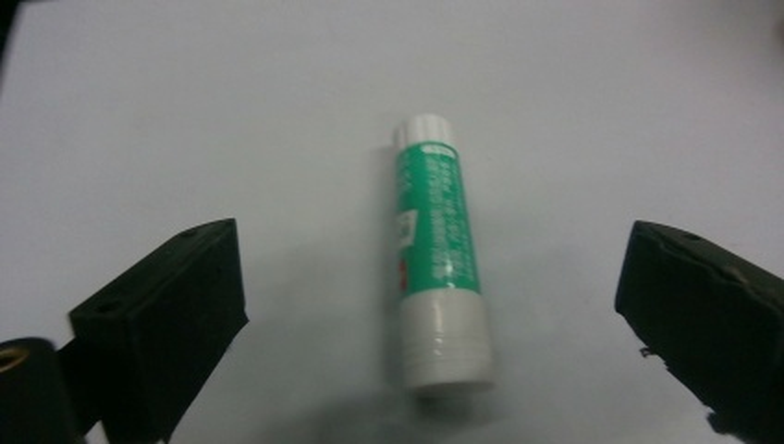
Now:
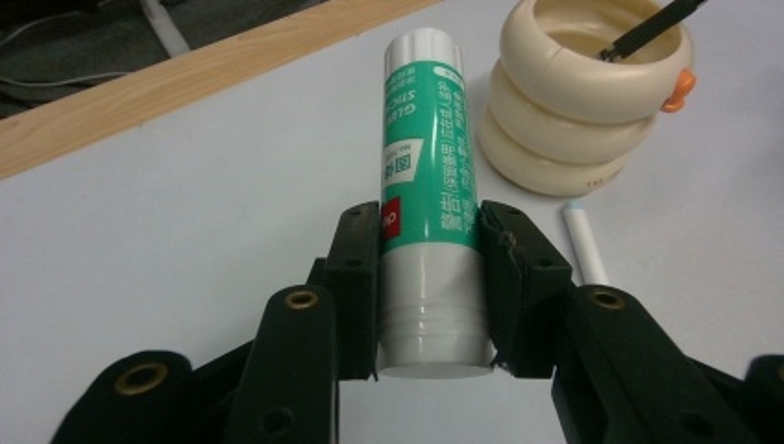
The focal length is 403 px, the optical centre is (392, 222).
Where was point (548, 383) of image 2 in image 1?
out of view
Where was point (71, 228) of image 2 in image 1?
[266, 25]
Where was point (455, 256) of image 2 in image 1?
moved
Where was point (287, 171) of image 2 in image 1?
[514, 17]
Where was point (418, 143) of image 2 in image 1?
moved
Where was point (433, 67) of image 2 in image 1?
moved
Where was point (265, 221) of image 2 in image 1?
[483, 60]
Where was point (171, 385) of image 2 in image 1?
on the gripper
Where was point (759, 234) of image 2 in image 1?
out of view
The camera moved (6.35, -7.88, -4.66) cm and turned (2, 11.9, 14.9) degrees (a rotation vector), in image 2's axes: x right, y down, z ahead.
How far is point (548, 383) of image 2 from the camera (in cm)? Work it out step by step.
In image 1: out of view, so can't triangulate
Estimated depth ~ 20.7 cm
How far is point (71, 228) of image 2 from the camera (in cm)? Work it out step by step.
In image 1: (266, 25)
Lens distortion: small
With the camera's turn undone = (266, 25) rotated by (-2, -11.9, -14.9) degrees = (119, 76)
Parallax in y = 76 - 228 = -152 px
Pixels from centre = 76 - 222 = -146 px
Depth = (focal length * move down - pixels from centre * move ahead) / parallax = (403 * (-7.88) - (-146) * (-4.66)) / (-152) = (-3175.64 - 680.36) / (-152) = -3856 / (-152) = 25.4 cm
